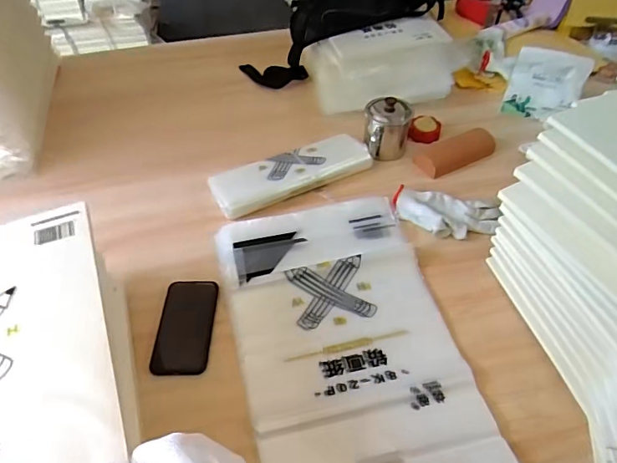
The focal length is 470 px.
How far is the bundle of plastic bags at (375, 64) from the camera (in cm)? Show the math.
Endpoints: (312, 80), (462, 51)
True size ≈ 32.4 cm
Apparent size = sqrt((462 - 312)^2 + (80 - 51)^2) = 153 px
Distance from the camera = focal length * true size / apparent size = 470 * 32.4 / 153 = 99.5 cm
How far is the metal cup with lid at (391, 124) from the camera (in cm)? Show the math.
Endpoints: (388, 96), (388, 161)
True size ≈ 12.3 cm
Apparent size = 161 - 96 = 65 px
Distance from the camera = focal length * true size / apparent size = 470 * 12.3 / 65 = 88.9 cm
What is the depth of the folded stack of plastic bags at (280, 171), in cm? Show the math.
Endpoints: (215, 200), (367, 149)
True size ≈ 29.2 cm
Apparent size = sqrt((367 - 215)^2 + (200 - 149)^2) = 160 px
Distance from the camera = focal length * true size / apparent size = 470 * 29.2 / 160 = 85.8 cm
